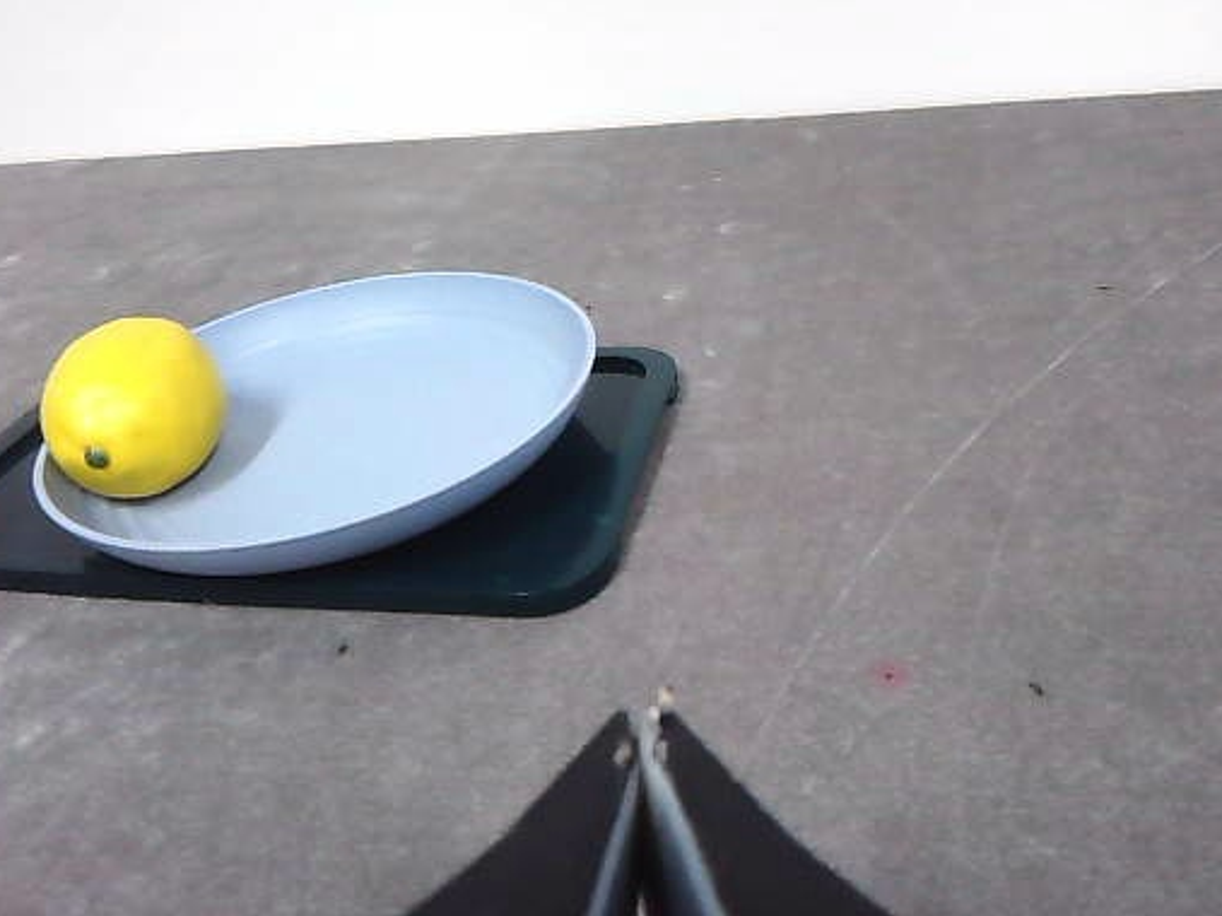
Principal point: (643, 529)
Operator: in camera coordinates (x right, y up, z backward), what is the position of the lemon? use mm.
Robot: (-168, 42, -361)
